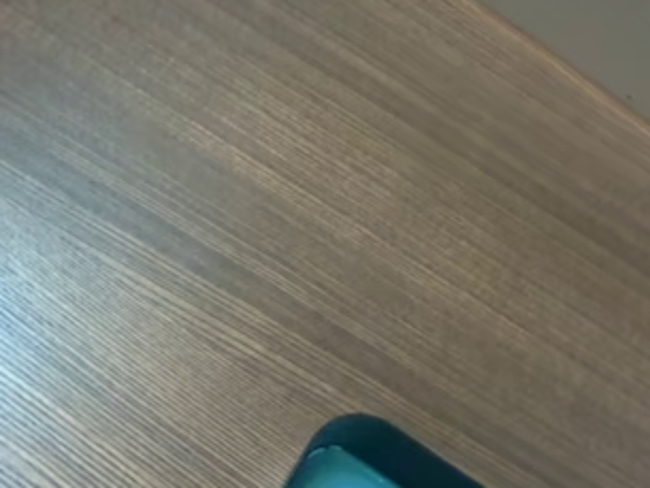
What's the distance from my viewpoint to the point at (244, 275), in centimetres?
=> 33.3 cm
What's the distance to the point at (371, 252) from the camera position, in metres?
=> 0.360 m
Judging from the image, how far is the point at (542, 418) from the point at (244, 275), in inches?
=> 6.5 in
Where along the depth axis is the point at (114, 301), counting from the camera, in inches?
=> 12.1 in
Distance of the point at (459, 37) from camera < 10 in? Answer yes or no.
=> no
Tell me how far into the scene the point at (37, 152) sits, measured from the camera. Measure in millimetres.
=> 327 mm
